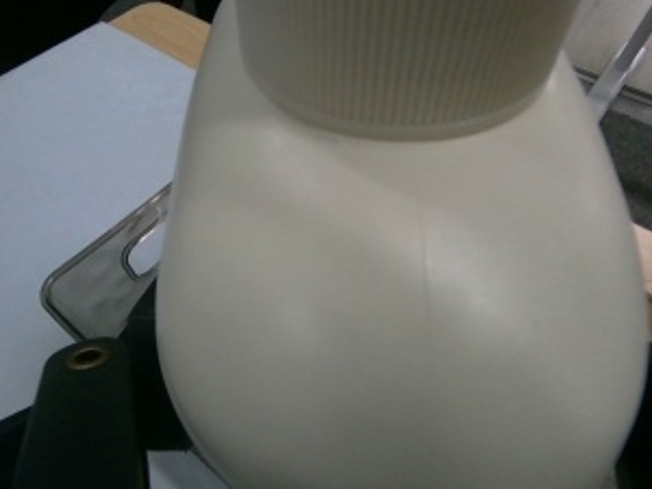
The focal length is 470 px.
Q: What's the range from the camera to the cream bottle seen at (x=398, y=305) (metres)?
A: The cream bottle seen at (x=398, y=305) sits about 0.059 meters away.
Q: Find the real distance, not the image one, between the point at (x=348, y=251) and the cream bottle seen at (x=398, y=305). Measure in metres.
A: Just about 0.009 meters.
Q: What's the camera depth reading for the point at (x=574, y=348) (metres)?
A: The depth is 0.062 meters.
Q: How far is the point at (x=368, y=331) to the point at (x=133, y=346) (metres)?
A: I'd say 0.045 meters.
